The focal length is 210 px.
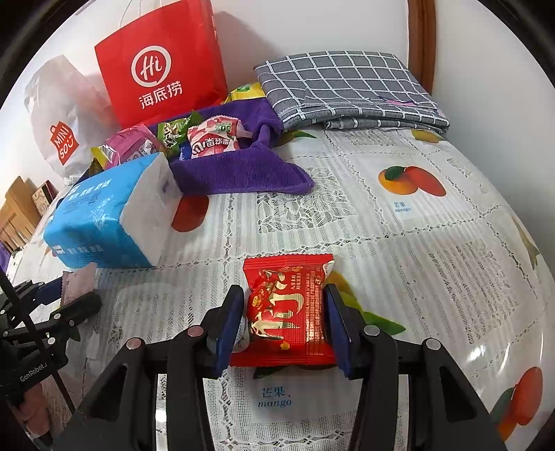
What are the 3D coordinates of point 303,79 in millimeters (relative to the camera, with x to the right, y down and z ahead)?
(39, -280, 307)

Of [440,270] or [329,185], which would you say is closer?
[440,270]

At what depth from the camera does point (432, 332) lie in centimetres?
9.6

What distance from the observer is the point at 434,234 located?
0.467 feet

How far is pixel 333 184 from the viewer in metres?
0.19

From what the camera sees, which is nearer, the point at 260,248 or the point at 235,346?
the point at 235,346

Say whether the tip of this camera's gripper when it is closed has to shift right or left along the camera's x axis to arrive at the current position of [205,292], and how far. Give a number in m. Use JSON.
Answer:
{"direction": "left", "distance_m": 0.051}

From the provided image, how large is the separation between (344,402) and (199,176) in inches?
8.14

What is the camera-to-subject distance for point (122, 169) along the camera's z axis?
14.6 centimetres

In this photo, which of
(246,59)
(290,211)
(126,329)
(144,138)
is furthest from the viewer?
(246,59)

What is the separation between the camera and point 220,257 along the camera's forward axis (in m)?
0.15

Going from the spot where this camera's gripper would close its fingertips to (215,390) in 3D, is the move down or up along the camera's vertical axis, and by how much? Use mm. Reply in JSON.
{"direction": "down", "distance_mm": 47}

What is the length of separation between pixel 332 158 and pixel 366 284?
0.15m

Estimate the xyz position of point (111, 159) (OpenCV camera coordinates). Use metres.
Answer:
(-0.214, -0.096, 0.193)

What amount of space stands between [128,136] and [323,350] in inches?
12.12

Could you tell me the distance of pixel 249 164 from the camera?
0.582 feet

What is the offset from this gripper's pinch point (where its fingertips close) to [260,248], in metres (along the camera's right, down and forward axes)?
(-0.016, -0.028, 0.023)

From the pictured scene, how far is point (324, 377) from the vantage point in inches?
3.56

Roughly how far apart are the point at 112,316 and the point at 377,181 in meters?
0.26

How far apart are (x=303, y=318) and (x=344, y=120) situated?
0.27 metres

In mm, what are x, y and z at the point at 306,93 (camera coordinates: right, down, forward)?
(38, -220, 277)

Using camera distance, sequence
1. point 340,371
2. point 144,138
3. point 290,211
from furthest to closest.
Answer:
1. point 144,138
2. point 290,211
3. point 340,371

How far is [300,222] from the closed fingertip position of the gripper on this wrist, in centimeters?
6.0

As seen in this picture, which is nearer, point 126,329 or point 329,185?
point 126,329

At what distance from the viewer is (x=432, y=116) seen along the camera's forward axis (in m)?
0.27

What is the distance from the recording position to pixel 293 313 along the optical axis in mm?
95
